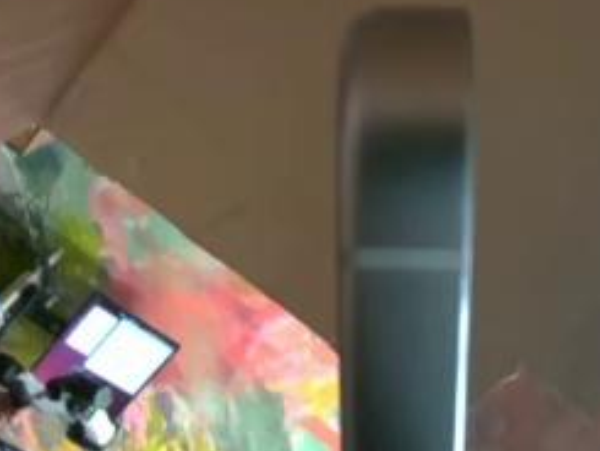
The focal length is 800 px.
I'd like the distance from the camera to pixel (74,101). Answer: Somewhere near 0.97 m.
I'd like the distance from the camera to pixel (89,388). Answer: Somewhere near 2.47 m.
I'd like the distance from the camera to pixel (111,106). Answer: Somewhere near 0.97 m.
